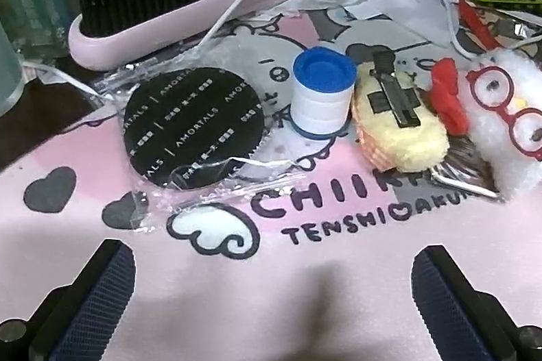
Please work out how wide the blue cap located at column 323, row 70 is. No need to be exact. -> about 1 inch
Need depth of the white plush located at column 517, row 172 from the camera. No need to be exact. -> about 6 inches
